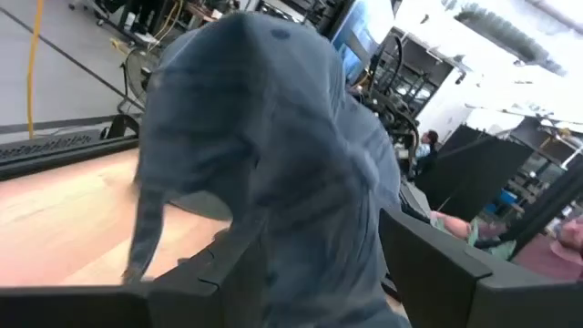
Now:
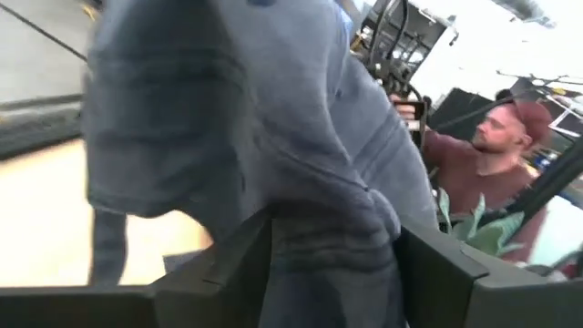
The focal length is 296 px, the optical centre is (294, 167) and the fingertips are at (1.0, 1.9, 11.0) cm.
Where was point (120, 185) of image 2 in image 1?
[165, 167]
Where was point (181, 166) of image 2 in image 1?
[211, 155]
